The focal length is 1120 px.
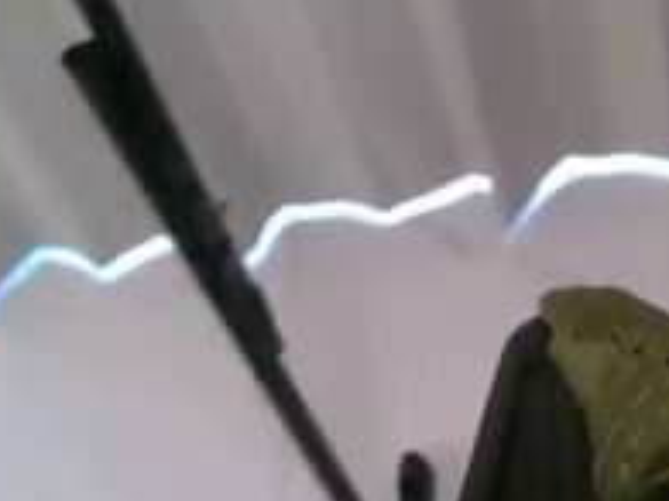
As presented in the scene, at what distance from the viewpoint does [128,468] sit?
55.72 inches

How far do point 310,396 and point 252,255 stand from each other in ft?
0.924

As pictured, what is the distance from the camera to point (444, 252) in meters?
1.525

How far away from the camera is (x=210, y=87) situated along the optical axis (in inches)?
58.58

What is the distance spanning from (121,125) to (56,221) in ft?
3.305

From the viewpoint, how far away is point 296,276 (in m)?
1.574

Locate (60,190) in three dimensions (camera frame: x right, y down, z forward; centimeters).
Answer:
(-36.6, -7.7, 161.0)

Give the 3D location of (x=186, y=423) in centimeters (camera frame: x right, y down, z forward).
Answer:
(-18.1, 22.3, 143.8)

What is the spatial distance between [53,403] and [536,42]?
0.789 metres

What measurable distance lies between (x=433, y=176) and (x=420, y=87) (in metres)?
0.145

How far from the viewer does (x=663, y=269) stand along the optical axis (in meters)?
1.390

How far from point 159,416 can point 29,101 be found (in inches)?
17.10

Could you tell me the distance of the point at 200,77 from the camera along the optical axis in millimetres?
1477

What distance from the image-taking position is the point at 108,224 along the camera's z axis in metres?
1.652

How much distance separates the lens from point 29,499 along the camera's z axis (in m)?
1.426

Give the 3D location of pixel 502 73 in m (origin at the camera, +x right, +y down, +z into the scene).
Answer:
(0.218, -0.220, 1.416)

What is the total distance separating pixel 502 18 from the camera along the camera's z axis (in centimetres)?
137.6
